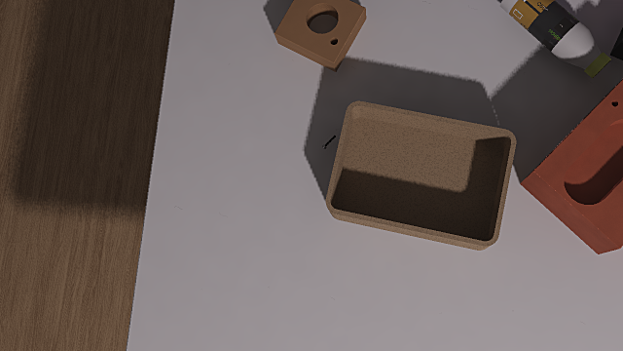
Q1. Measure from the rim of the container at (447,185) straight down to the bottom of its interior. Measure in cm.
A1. 5.1

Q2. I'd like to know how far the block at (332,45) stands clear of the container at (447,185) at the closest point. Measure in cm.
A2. 6.1

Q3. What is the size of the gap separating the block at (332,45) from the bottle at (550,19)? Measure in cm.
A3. 16.3

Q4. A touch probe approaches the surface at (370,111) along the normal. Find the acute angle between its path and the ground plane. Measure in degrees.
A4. 1

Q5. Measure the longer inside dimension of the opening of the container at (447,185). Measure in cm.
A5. 18.5

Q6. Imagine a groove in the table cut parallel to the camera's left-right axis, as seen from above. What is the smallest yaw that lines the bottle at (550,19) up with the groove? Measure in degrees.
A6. 47

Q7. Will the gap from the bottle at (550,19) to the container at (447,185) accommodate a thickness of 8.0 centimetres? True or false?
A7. true

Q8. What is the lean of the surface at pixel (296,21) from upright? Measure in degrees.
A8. 90

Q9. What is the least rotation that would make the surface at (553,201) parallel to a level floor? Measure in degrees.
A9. 90

